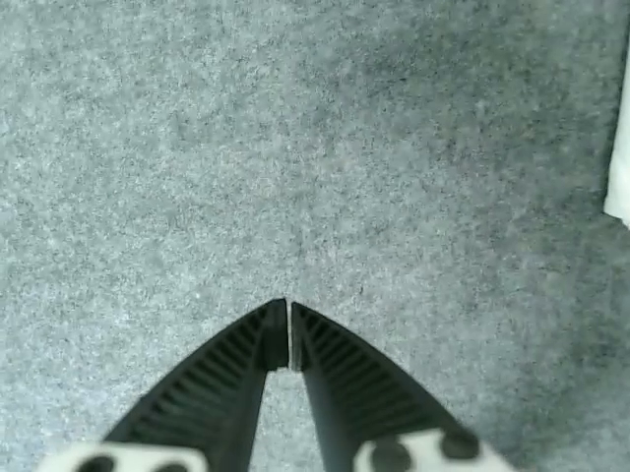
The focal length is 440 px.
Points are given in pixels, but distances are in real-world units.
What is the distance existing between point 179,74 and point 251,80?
36mm

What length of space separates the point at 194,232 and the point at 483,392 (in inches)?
7.21

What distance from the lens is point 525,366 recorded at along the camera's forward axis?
24.4cm

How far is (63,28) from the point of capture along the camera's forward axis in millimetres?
222

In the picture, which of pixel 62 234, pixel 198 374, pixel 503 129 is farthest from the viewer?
pixel 62 234

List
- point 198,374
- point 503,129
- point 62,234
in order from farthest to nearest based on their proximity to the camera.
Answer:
1. point 62,234
2. point 503,129
3. point 198,374

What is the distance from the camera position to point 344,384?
0.317 feet

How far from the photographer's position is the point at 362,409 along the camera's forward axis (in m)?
0.09

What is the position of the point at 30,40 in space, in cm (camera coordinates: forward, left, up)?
(22.5, 14.4, 10.0)

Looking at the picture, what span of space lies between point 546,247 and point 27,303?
29.0 cm

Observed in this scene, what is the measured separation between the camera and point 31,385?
27.2 centimetres

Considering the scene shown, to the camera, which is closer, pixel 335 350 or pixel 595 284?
pixel 335 350

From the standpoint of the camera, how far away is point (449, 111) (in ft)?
0.71

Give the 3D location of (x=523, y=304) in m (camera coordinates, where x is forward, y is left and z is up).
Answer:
(0.236, -0.111, -0.036)

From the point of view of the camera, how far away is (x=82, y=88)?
0.23 m

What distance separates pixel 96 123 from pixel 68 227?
0.06m

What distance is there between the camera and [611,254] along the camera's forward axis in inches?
8.91

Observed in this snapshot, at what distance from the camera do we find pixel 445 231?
0.23 m

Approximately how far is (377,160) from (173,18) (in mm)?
121

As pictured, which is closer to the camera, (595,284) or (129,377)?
(595,284)

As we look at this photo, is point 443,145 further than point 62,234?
No

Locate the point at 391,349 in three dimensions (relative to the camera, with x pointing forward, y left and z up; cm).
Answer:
(24.7, -4.3, -6.2)

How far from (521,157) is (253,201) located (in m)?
0.14
